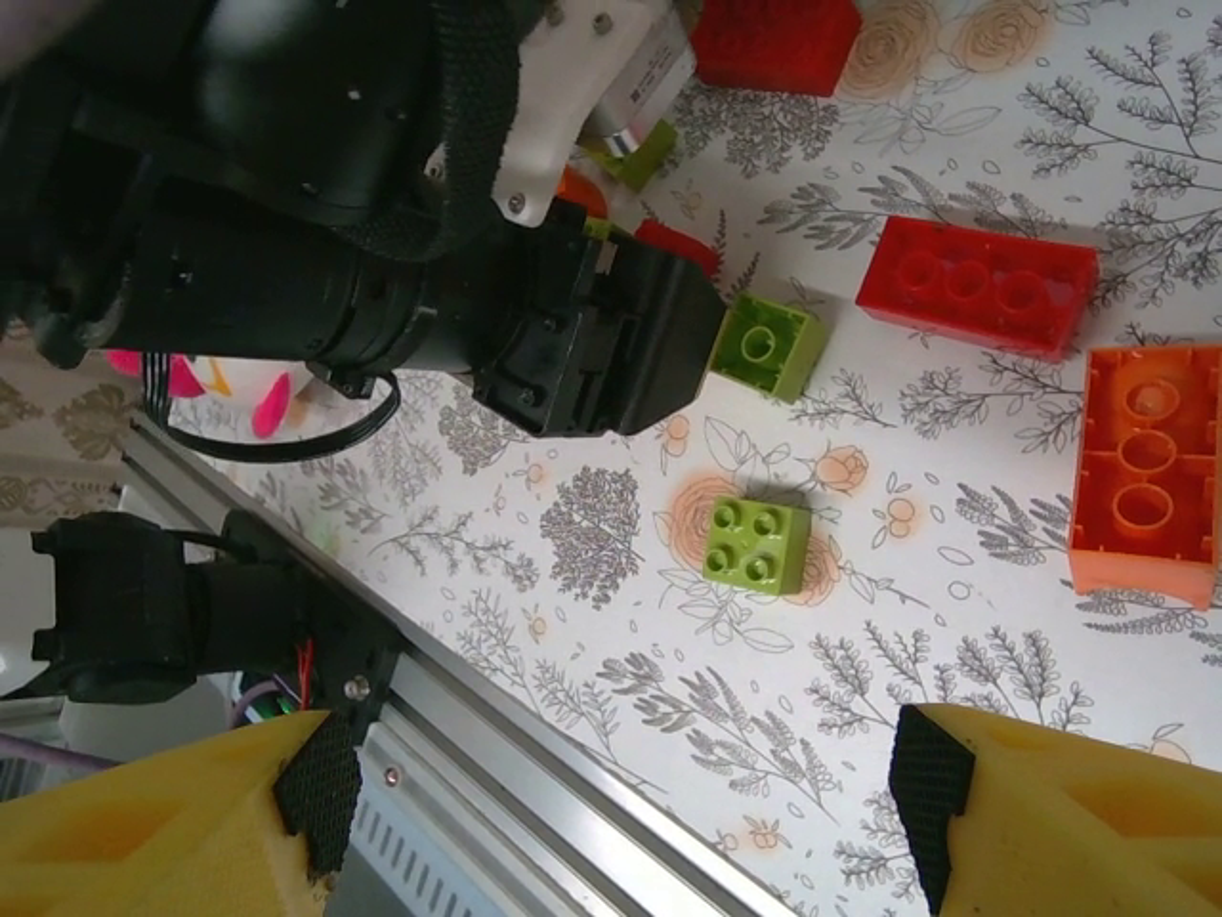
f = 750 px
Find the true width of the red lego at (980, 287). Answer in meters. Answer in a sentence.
To fit around the red lego at (980, 287), the fingers should spread 0.034 meters.
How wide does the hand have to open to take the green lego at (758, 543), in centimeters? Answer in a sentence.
From the image, the width of the green lego at (758, 543) is estimated at 3.6 centimeters.
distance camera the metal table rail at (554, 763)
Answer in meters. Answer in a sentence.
In this image, the depth of the metal table rail at (554, 763) is roughly 0.333 meters.
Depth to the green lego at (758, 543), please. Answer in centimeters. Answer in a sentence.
Measured from the camera, the green lego at (758, 543) is 26.7 centimeters away.
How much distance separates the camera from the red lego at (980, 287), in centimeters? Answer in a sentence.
The estimated depth of the red lego at (980, 287) from the camera is 23.1 centimeters.
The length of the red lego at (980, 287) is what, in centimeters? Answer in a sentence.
Measured along its longest side, the red lego at (980, 287) is about 6.6 centimeters.
